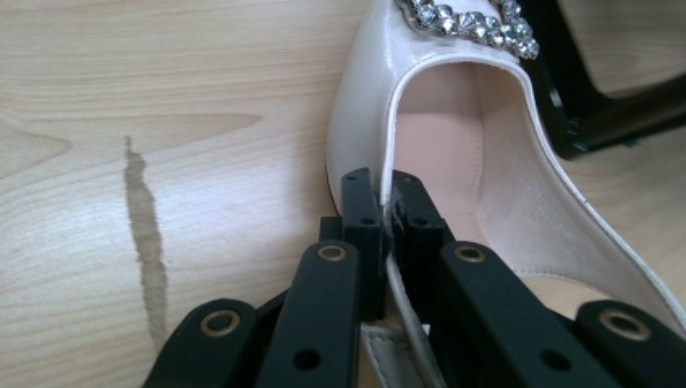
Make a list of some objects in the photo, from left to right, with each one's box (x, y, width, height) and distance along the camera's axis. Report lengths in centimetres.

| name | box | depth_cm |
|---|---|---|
| black metal frame | [144, 170, 542, 218] | 6.6 |
| black metal frame | [518, 0, 168, 158] | 20.0 |

